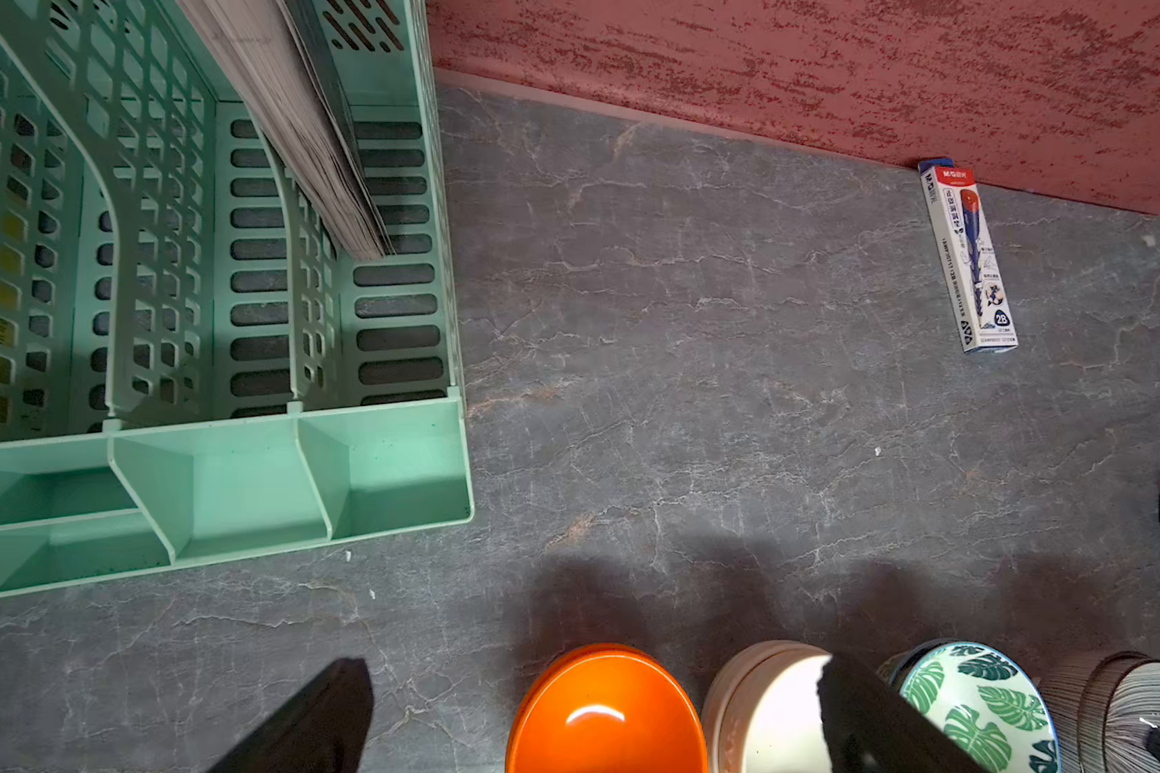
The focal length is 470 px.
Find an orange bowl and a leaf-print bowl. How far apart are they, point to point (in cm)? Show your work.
Orange bowl: at (604, 758), depth ~ 29.6 cm
Leaf-print bowl: at (965, 685), depth ~ 33.8 cm
Gap in the image plane ~ 26.4 cm
Depth gap = 33.8 - 29.6 = 4.2 cm
Straight-line distance = sqrt(gap in the image plane**2 + depth gap**2) = sqrt(26.4**2 + 4.2**2) = 26.7 cm
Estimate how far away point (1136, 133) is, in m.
0.47
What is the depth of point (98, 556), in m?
0.27
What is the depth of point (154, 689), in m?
0.28
